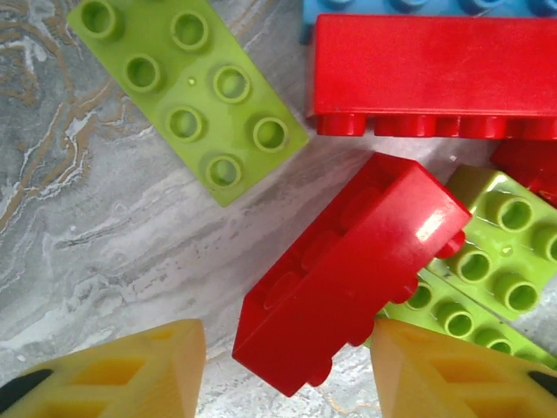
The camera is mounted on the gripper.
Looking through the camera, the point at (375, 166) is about 0.094 m away.
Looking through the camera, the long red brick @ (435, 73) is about 0.069 m away.
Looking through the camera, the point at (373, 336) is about 0.090 m away.
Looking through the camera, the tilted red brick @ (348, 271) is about 0.077 m away.
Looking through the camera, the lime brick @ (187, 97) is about 0.091 m away.
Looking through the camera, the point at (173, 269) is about 0.111 m away.
